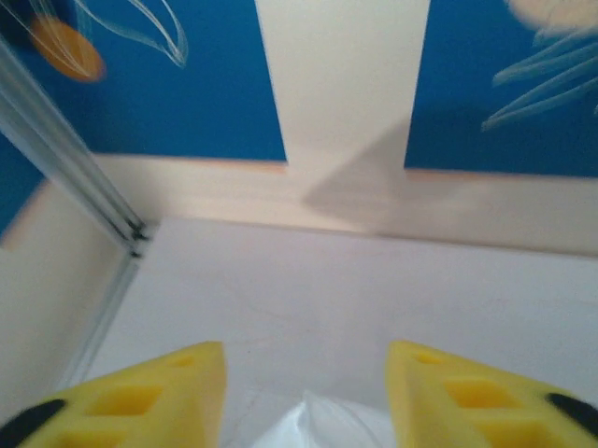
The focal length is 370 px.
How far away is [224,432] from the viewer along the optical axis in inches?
14.57

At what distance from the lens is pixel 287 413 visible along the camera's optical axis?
14.73 inches

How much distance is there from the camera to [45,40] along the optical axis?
327 mm

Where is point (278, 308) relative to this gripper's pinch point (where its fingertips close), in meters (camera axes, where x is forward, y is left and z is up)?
(0.348, 0.026, -0.067)

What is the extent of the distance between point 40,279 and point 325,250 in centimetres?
34.4

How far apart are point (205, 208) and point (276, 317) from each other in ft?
0.598

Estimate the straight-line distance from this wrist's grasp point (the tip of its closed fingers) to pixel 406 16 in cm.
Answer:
25.3

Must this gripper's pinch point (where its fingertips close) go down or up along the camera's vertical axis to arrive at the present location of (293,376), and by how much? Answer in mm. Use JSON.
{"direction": "down", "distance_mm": 130}

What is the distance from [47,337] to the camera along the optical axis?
0.441m

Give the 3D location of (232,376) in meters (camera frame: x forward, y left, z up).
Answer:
(0.401, 0.074, -0.168)

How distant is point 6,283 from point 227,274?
23.8cm

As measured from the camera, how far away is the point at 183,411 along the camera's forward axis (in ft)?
0.214

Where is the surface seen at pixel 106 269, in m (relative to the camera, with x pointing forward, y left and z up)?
(0.526, 0.277, -0.066)

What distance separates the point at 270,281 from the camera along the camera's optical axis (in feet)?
1.519

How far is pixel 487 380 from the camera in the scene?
0.070m

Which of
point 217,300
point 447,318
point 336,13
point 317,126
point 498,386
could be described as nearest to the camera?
point 498,386

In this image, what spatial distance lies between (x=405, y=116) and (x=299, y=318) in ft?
0.823

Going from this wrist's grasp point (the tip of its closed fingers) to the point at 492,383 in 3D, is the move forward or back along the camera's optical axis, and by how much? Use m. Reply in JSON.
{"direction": "back", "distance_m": 0.024}

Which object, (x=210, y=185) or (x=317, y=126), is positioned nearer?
(x=317, y=126)

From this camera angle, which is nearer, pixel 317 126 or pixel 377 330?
pixel 317 126

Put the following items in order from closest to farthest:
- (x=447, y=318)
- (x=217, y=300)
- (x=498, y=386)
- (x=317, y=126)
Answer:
(x=498, y=386) < (x=317, y=126) < (x=447, y=318) < (x=217, y=300)

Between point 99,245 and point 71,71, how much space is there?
0.251 meters

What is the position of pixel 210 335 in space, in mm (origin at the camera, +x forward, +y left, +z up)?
(431, 104, -132)

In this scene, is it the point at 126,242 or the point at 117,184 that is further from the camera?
the point at 126,242

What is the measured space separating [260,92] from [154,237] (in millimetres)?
292

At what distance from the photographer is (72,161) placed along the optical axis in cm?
43.8

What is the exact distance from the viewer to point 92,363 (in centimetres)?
42.9
